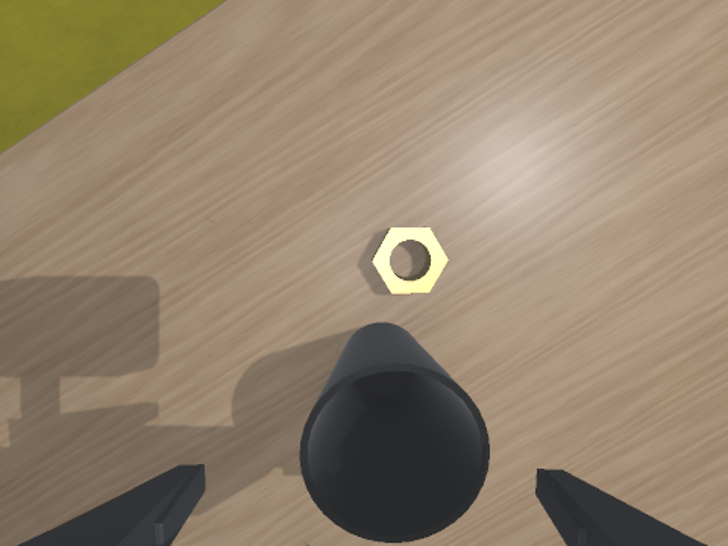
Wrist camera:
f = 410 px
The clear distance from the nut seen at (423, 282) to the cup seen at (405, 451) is 0.8 inches.
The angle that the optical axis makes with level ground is 83°.
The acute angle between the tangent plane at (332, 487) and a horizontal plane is 84°.
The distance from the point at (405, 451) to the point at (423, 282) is 3.6 inches.
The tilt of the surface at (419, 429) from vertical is 6°.
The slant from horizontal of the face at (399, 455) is 84°.
